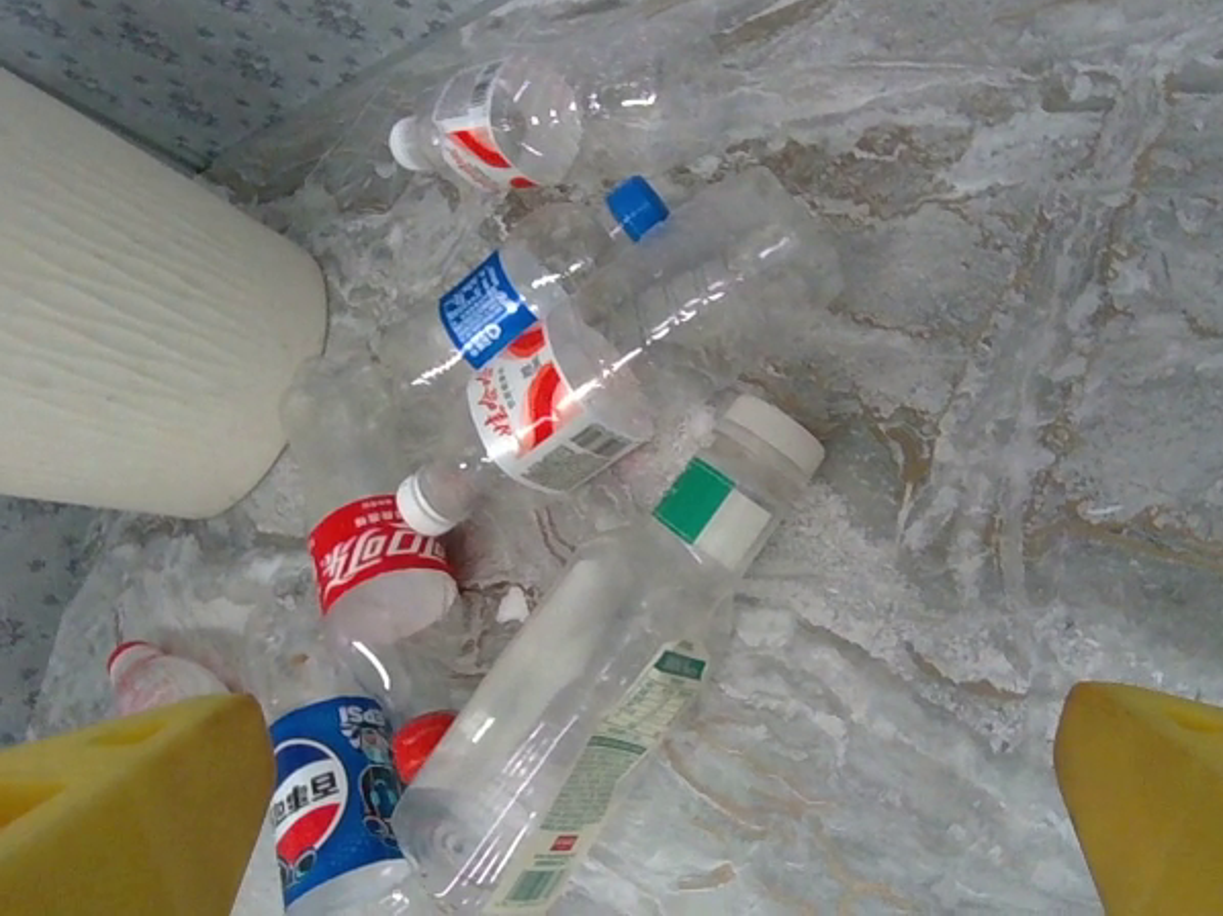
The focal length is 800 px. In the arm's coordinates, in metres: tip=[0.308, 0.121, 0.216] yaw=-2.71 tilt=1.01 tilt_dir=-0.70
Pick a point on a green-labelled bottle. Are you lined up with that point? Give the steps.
Green-labelled bottle: pixel (614, 673)
Going straight down, the gripper lands at: (1033, 757)
Gap right in the picture ≈ -0.113 m
Gap up in the picture ≈ 0.029 m
Picture right, in the arm's axes = (cos(yaw), sin(yaw)) = (cos(-2.71), sin(-2.71)) = (-0.908, -0.418)
Picture up, in the arm's axes = (-sin(yaw), cos(yaw)) = (0.418, -0.908)
Move = gap right × picture right + gap up × picture up = -0.113 × (-0.908, -0.418) + 0.029 × (0.418, -0.908) = (0.115, 0.021) m
New position = tip + move = (0.308, 0.121) + (0.115, 0.021) = (0.423, 0.142) m
Length of the move = √(0.115² + 0.021²) = 0.117 m
Lined up (within 0.02 m)? 0.117 ≥ 0.02, so no
